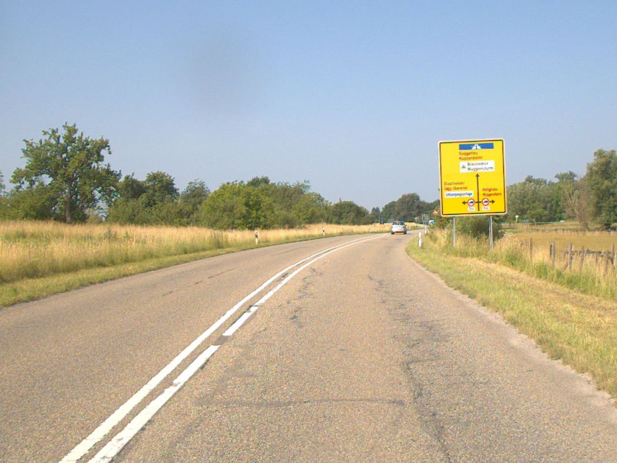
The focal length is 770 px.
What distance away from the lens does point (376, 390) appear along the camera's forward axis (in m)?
6.92

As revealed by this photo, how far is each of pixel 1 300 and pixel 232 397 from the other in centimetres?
880

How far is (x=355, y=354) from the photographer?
883 cm

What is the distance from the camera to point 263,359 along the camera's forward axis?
8572 mm

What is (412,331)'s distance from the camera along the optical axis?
417 inches

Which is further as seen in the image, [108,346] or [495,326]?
[495,326]

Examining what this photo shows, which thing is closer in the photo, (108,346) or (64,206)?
(108,346)

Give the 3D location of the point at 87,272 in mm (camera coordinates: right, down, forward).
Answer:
(-6236, 1116, 22202)

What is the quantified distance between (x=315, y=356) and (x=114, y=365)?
7.13 ft

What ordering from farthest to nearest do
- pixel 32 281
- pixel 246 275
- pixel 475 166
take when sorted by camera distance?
1. pixel 475 166
2. pixel 246 275
3. pixel 32 281

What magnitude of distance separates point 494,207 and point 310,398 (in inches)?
1210

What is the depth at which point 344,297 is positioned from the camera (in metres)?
15.3

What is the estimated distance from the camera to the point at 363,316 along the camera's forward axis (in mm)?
12183

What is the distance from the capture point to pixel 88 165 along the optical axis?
71.5 m

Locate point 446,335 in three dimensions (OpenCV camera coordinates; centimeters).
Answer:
(184, 132, 1021)

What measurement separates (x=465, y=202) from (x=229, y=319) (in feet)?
84.8

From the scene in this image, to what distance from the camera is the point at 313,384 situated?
7.30 meters

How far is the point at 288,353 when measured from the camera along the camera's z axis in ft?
29.4

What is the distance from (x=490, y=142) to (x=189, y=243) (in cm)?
1501

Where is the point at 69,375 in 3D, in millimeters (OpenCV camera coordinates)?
(-2339, 1347, 7700)

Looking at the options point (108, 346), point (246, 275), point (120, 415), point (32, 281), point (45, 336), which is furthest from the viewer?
point (246, 275)

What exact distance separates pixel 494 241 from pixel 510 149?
5251mm

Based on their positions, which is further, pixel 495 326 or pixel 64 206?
pixel 64 206
